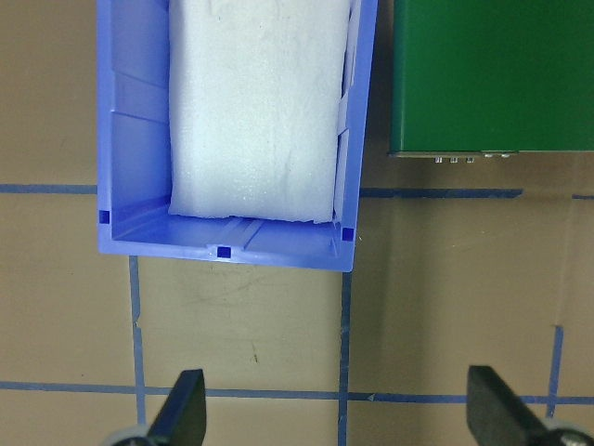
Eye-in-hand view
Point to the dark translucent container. can't see any dark translucent container
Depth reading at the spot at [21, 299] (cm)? approx. 50cm
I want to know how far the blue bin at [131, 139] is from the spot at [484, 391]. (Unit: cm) approx. 32cm
